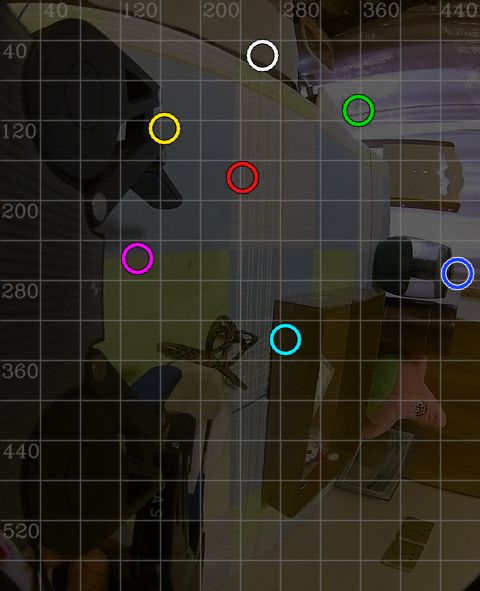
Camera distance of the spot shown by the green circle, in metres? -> 1.279
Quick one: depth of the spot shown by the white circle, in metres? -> 0.585
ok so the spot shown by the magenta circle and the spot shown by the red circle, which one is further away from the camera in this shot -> spot shown by the red circle
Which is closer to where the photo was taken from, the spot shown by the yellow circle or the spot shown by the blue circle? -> spot shown by the yellow circle
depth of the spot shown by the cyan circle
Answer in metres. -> 0.299
